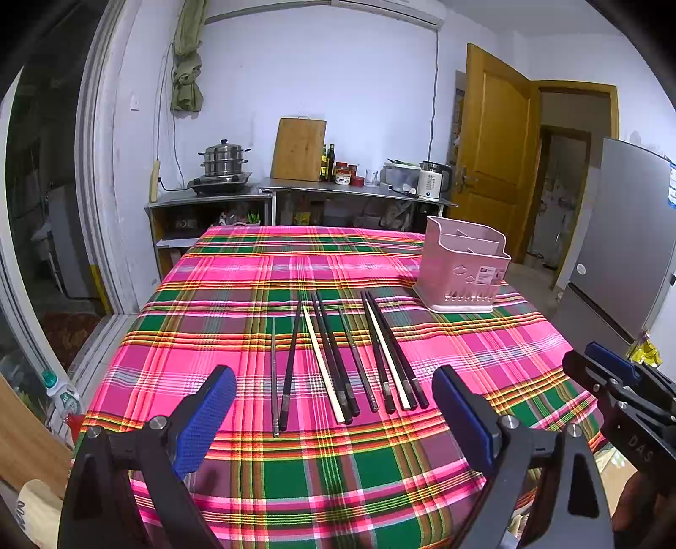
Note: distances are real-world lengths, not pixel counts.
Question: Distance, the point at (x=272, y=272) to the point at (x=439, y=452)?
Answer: ~40.0 centimetres

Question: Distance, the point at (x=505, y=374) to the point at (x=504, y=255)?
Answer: ~22.4 centimetres

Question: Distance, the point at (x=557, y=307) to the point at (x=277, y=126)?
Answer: ~305.9 centimetres

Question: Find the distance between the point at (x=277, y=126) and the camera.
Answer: ~146.0 centimetres

